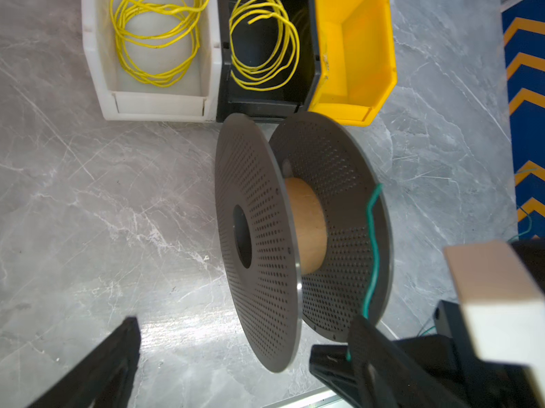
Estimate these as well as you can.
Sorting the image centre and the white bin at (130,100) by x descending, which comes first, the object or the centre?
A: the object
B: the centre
B: the centre
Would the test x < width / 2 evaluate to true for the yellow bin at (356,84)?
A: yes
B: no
B: no
